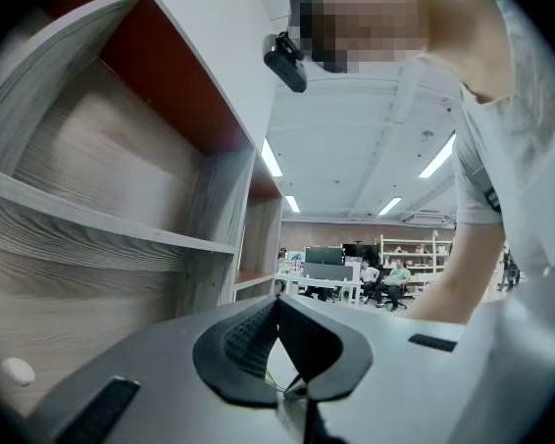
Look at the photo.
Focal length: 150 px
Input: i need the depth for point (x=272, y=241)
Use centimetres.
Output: about 48.7 cm
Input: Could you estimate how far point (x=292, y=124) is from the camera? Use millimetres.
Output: about 1921 mm
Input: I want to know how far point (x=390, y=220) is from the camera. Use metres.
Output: about 4.206 m
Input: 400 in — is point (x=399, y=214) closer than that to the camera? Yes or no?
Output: yes
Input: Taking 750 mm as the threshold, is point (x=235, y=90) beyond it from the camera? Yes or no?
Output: no
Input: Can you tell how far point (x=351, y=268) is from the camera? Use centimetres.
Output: about 212.7 cm
